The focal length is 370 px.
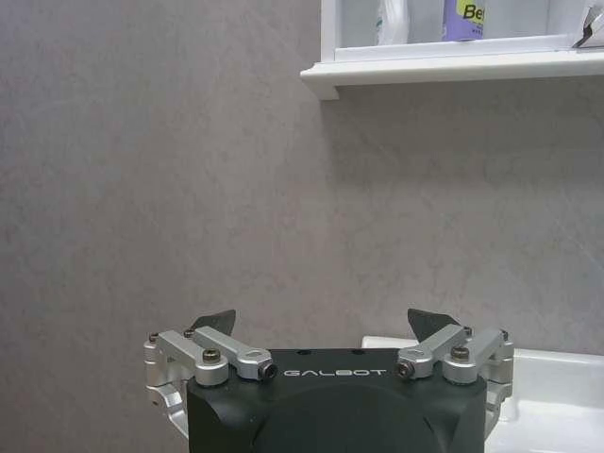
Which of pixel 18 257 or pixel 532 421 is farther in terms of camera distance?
pixel 18 257

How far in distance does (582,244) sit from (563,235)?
2.8 cm

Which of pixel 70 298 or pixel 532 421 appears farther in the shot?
pixel 70 298

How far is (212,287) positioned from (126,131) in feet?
0.96

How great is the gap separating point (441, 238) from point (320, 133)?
0.785 feet

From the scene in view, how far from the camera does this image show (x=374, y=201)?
0.56 metres

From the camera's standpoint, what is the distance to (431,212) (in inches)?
21.51

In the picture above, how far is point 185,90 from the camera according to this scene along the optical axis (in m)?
0.58

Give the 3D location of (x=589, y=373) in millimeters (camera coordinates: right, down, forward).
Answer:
(394, 196, 504)

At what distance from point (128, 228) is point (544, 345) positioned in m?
0.68

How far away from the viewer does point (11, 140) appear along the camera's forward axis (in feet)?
2.05

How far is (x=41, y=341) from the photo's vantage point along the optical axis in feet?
2.24

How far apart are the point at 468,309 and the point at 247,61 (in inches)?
19.81

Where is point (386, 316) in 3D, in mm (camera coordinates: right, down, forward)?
(130, 134, 579)

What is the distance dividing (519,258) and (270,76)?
45.6 centimetres

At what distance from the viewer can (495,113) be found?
0.51 metres

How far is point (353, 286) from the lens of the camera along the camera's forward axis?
1.916 ft

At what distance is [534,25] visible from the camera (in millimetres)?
487

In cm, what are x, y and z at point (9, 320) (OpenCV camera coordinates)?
(-55.1, 16.9, 68.8)

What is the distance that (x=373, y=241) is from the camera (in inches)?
22.39
